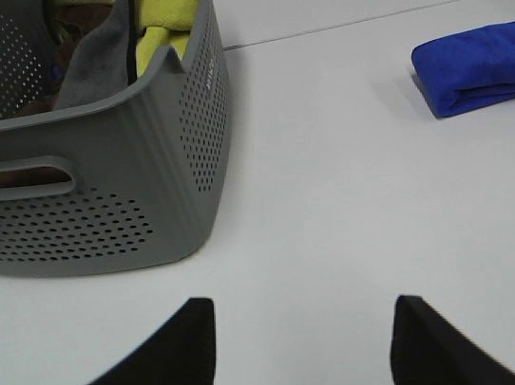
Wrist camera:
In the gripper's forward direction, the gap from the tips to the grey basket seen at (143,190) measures 24.8 cm.
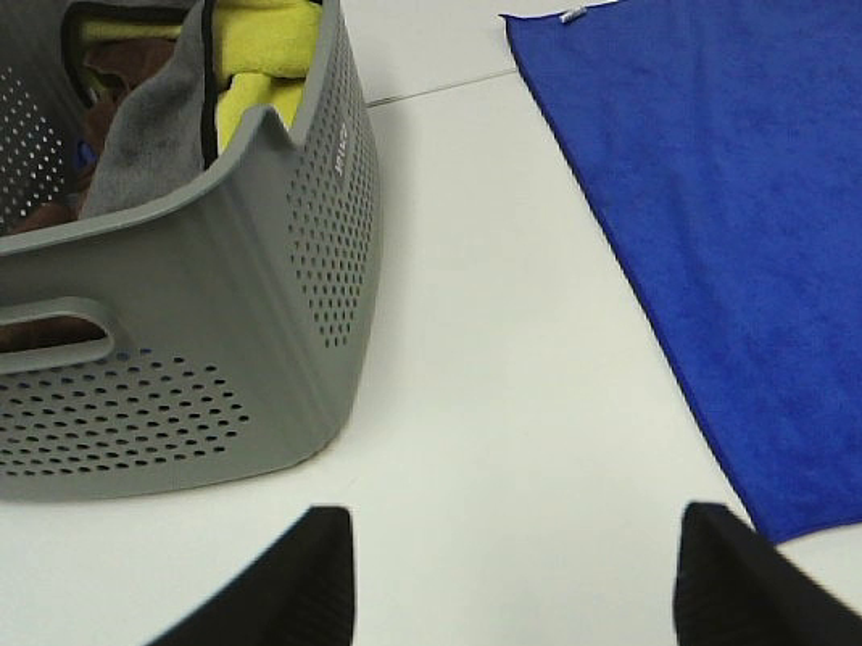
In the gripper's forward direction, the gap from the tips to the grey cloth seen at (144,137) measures 39.4 cm.
